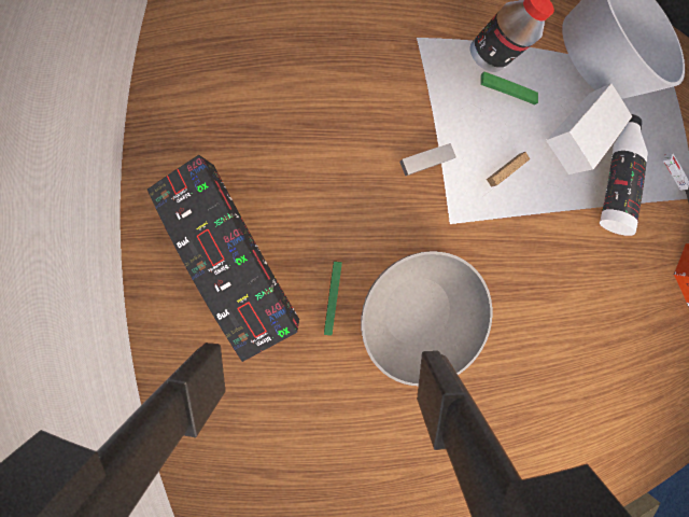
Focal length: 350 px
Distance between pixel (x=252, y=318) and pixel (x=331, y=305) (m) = 0.089
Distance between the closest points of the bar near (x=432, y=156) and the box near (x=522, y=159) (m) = 0.047
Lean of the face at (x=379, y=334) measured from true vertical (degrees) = 50
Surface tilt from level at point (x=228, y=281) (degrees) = 0
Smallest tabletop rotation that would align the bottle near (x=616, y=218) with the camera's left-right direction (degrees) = 70
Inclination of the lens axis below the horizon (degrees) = 84
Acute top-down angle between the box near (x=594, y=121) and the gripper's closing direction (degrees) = 43
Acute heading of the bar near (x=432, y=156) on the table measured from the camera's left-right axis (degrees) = 22
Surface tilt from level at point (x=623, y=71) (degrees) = 85
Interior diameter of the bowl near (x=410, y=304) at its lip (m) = 0.133
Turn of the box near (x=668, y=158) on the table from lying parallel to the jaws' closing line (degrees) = 35
